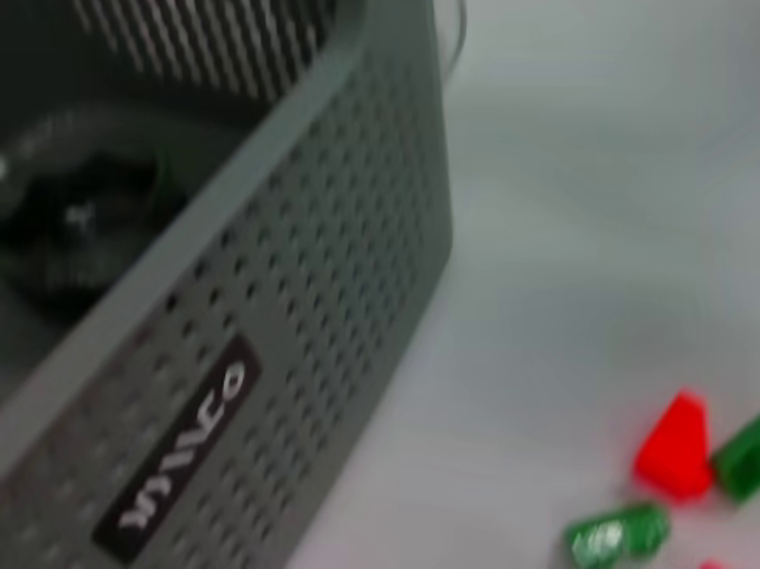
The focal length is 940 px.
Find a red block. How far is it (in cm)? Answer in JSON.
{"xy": [672, 460], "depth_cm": 31.2}
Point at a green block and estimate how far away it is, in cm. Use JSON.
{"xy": [754, 456], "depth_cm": 31.6}
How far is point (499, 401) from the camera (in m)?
0.346
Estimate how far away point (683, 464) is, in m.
0.311
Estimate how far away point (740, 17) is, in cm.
49.6
